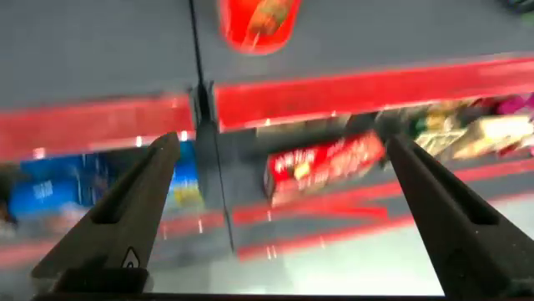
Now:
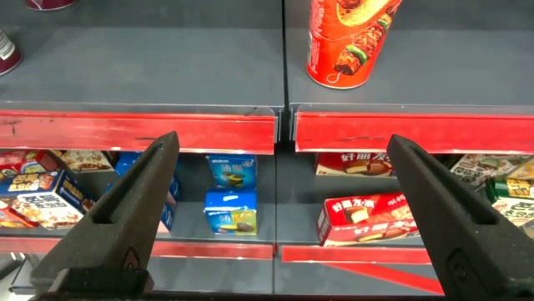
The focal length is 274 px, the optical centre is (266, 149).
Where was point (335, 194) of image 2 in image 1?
[279, 148]
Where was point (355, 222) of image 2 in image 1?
[298, 179]
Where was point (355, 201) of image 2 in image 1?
[296, 157]
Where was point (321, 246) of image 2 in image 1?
[269, 205]
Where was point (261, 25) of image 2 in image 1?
out of view
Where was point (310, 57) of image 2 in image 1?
[221, 18]
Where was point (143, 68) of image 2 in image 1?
[4, 47]
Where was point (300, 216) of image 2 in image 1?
[246, 177]
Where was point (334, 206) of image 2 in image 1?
[276, 167]
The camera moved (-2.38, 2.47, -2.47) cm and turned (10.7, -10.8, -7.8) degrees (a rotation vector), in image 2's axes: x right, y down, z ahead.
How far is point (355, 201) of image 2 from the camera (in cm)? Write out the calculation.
Same point in image 1: (296, 157)
Lens distortion: small
With the camera's turn undone = (296, 157) rotated by (-10.7, 10.8, 7.8) degrees = (346, 218)
Parallax in y = 218 - 201 = 17 px
Pixels from centre = 218 - 149 = 69 px
Depth = (focal length * move down - pixels from centre * move ahead) / parallax = (274 * 2.47 - 69 * (-2.47)) / 17 = (676.78 - (-170.43)) / 17 = 847.21 / 17 = 49.8 cm
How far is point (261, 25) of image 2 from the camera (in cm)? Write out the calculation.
Same point in image 1: out of view, so can't triangulate
Estimated depth ≈ 33.6 cm
